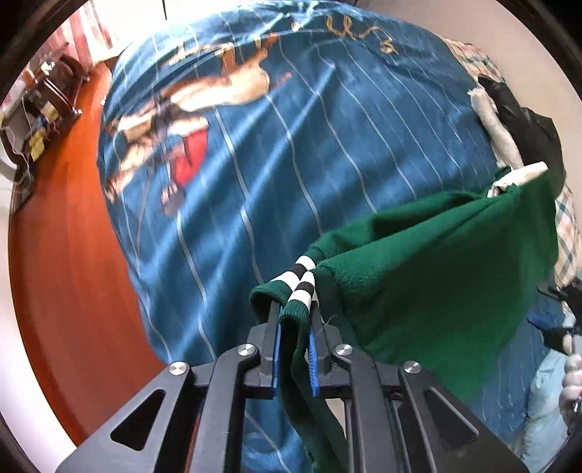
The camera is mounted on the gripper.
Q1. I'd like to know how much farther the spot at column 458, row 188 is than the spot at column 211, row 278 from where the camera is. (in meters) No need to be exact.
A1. Roughly 0.07 m.

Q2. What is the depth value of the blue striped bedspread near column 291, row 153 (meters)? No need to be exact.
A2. Roughly 0.21 m.

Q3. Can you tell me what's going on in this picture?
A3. A dark two-fingered gripper is pinching the striped cuff of a green garment above a bed with a blue patterned cover, while another gripper is partly visible at the right edge.

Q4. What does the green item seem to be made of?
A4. Soft knitted fabric

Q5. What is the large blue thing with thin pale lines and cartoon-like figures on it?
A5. A bedspread

